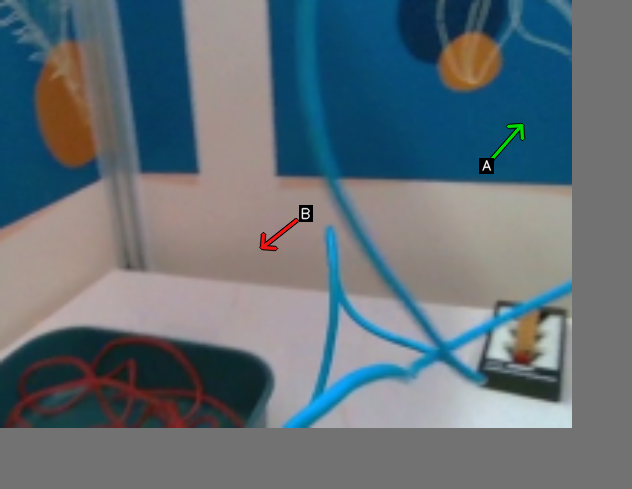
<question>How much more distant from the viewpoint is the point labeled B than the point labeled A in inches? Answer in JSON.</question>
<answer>{"result_in": 5.5}</answer>
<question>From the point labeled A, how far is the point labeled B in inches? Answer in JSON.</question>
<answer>{"result_in": 13.7}</answer>
